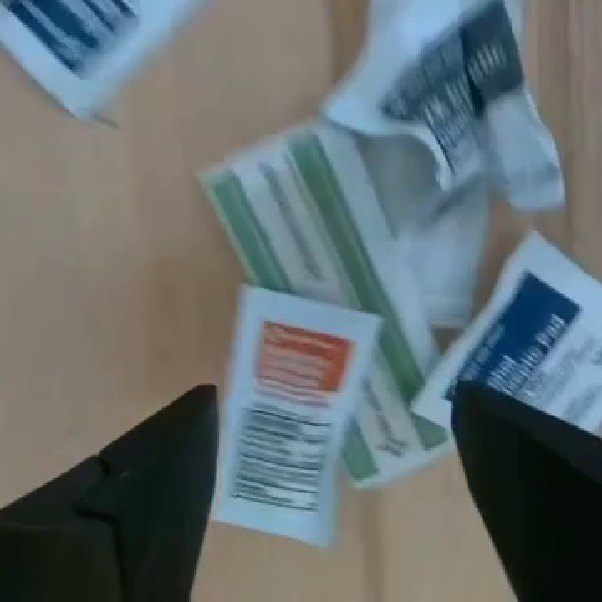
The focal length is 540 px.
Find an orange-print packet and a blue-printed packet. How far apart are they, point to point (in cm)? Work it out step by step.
Orange-print packet: pixel (301, 358), depth ≈ 13.3 cm
Blue-printed packet: pixel (557, 343), depth ≈ 13.4 cm
Difference in the image plane ≈ 6.4 cm
Depth difference = 13.4 - 13.3 = 0.1 cm
Distance = √(difference in the image plane² + depth difference²) = √(6.4² + 0.1²) = 6.4 cm
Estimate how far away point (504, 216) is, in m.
0.13
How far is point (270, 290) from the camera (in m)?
0.13
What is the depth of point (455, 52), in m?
0.12
